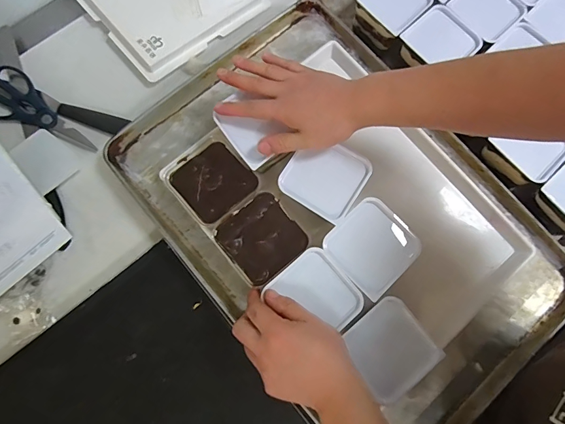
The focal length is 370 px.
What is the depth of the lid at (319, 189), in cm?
46.2
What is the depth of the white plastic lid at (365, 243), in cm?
44.5
